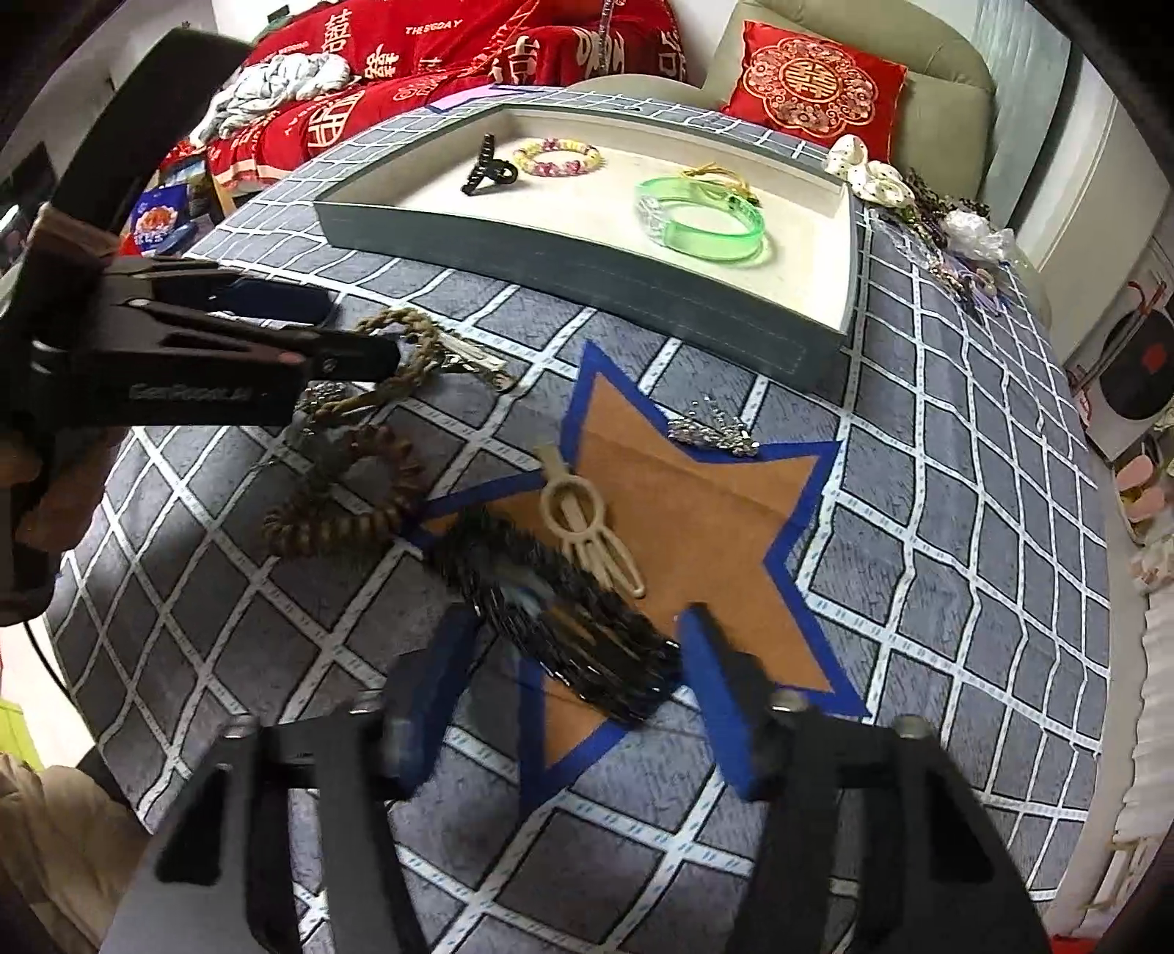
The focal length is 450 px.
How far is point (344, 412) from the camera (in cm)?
15.4
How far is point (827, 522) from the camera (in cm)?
13.8
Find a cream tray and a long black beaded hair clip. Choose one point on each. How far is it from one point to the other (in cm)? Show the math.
Cream tray: pixel (776, 312), depth: about 13.9 cm
Long black beaded hair clip: pixel (601, 647), depth: about 11.7 cm
Offset in the image plane: about 12.4 cm
Depth offset = 13.9 - 11.7 = 2.2 cm
Straight-line distance = sqrt(offset in the image plane^2 + depth offset^2) = sqrt(12.4^2 + 2.2^2) = 12.6 cm
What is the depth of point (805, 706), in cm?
7.3
